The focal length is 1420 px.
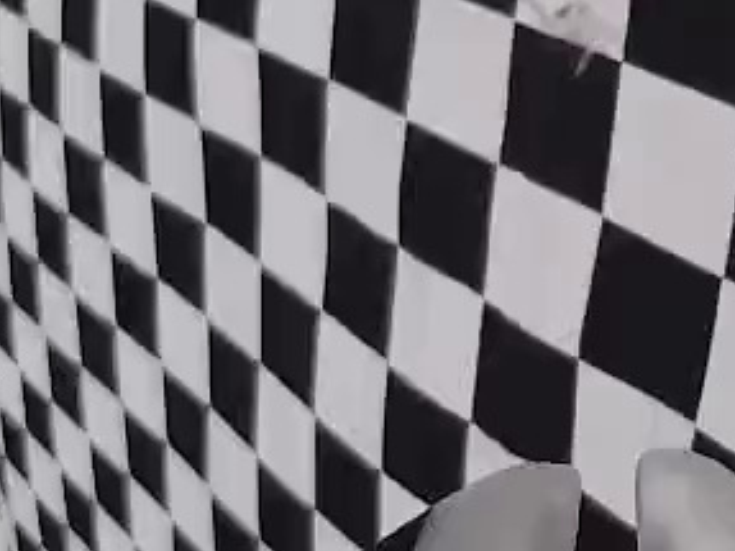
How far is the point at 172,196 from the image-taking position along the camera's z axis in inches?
10.63

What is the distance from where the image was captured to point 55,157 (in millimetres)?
316

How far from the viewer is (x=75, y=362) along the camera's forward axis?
33.7 cm

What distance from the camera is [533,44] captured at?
0.177 meters

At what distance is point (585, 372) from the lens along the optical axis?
0.183 metres

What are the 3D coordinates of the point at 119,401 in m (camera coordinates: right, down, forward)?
(-0.058, 0.029, 0.319)

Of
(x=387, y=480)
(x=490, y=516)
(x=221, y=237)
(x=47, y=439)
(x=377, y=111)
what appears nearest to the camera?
(x=490, y=516)

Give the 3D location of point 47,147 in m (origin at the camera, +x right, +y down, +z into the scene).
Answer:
(-0.075, -0.029, 0.318)

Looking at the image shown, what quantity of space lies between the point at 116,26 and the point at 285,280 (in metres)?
0.070

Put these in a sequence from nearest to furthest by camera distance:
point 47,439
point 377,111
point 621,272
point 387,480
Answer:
point 621,272 → point 377,111 → point 387,480 → point 47,439

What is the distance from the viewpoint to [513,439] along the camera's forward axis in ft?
0.652

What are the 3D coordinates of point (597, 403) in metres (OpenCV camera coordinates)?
(0.030, 0.017, 0.182)

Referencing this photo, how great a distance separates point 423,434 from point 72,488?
174 mm

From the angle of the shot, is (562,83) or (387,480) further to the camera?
(387,480)

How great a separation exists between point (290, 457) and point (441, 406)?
53 millimetres

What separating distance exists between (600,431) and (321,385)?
0.069 metres

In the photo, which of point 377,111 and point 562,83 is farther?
point 377,111

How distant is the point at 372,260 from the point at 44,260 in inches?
5.68

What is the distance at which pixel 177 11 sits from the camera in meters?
0.252

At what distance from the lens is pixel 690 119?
15.8 centimetres

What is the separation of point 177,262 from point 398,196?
8.0 cm

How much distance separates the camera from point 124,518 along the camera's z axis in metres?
0.336

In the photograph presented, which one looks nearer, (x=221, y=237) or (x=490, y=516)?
(x=490, y=516)
